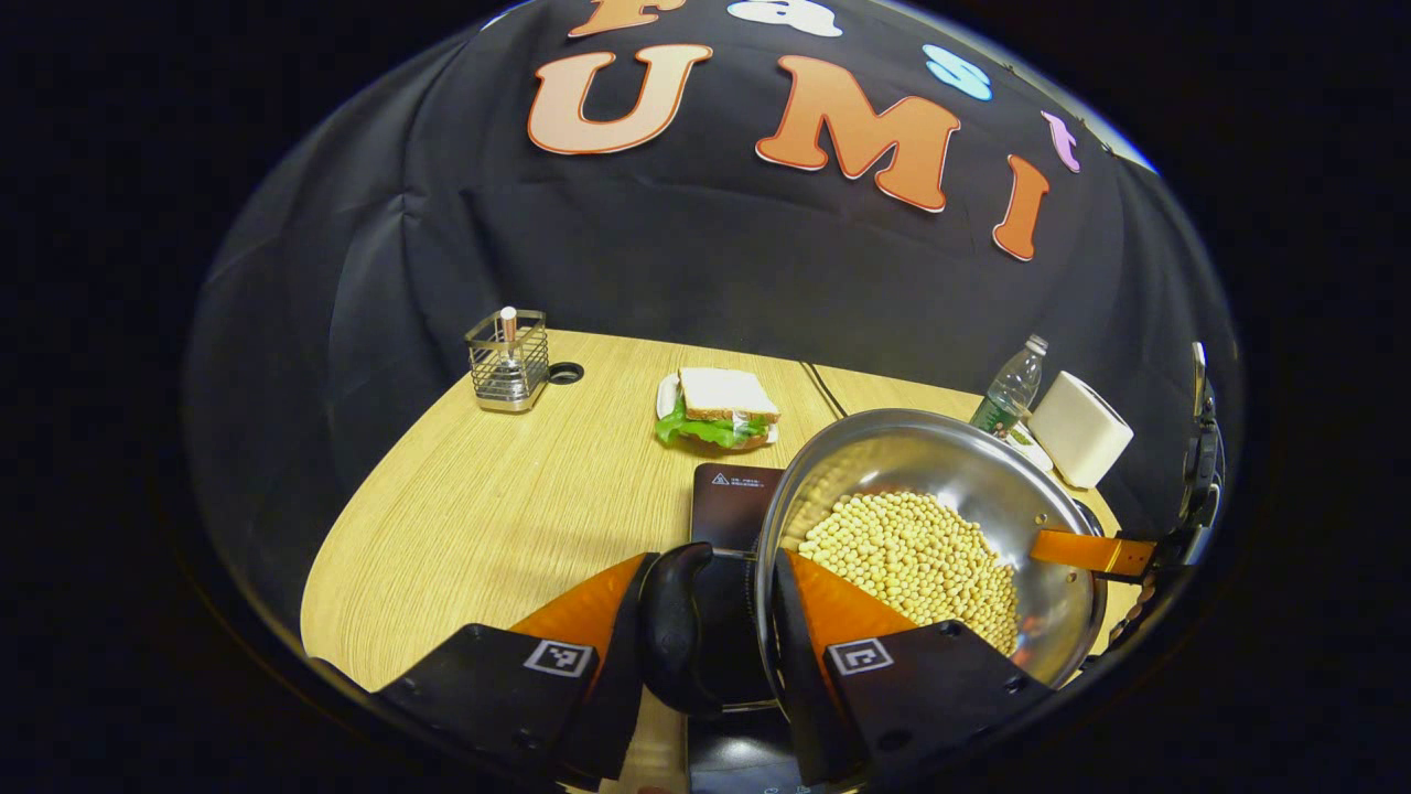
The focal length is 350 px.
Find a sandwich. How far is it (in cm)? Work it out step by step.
Pixel: (722, 411)
Endpoints: (658, 403), (779, 413)
Size in the image = sqrt((779 - 658)^2 + (413 - 403)^2) = 121 px
Actual size ≈ 14.8 cm
Distance from the camera = focal length * actual size / size in the image = 350 * 14.8 / 121 = 42.8 cm
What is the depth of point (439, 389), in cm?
59.9
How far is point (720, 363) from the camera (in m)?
0.584
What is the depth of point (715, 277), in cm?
56.8
